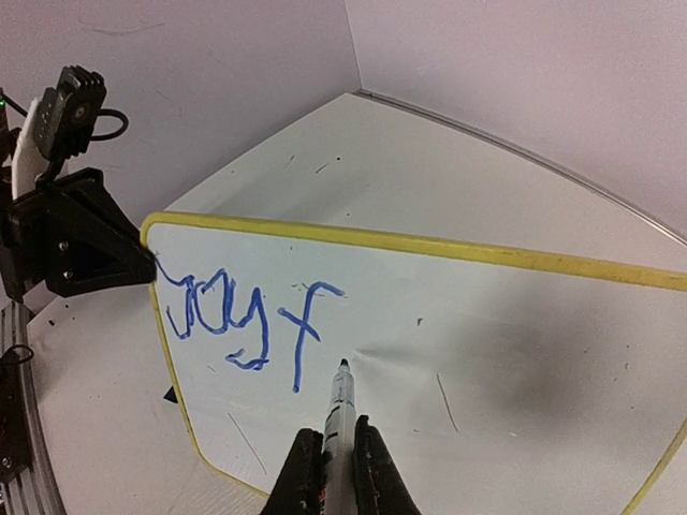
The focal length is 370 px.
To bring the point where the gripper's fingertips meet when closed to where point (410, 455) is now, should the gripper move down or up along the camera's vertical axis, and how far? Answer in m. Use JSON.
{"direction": "down", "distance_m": 0.049}

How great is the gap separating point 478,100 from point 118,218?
0.51 meters

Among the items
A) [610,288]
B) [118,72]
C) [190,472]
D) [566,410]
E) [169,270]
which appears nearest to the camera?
[610,288]

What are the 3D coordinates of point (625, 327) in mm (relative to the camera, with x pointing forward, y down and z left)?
(108, 26, -109)

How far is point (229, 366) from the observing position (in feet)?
0.66

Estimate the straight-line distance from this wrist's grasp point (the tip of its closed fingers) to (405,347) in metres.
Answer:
0.06

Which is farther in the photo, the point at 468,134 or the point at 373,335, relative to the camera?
the point at 468,134

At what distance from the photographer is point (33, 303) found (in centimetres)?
46.6

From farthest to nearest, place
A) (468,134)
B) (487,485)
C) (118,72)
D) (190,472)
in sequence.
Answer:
(468,134) > (118,72) > (190,472) > (487,485)

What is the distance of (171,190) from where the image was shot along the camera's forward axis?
55.8 centimetres

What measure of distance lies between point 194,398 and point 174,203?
1.298 feet

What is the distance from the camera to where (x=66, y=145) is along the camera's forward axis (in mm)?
175

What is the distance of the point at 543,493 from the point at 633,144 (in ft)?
1.37

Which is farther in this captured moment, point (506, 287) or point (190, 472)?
point (190, 472)

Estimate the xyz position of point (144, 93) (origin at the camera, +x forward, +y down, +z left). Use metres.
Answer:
(0.451, -0.238, 0.274)

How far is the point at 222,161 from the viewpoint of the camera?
1.954ft

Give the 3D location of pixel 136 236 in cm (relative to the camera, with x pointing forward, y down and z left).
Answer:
(20.3, -1.4, 12.0)

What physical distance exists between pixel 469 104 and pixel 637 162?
271 millimetres

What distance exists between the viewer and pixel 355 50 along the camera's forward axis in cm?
63.4

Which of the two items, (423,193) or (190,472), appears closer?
(190,472)

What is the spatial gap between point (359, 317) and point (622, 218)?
40.8cm

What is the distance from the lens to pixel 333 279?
154 millimetres

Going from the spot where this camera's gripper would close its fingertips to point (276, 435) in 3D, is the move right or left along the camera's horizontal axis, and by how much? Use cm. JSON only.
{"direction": "left", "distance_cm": 3.8}

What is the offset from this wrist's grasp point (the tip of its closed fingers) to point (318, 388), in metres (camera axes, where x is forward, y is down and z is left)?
(0.084, 0.014, 0.010)

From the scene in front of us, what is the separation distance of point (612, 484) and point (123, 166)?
0.63 m

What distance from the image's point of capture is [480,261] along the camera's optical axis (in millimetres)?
126

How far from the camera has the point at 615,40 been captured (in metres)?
0.28
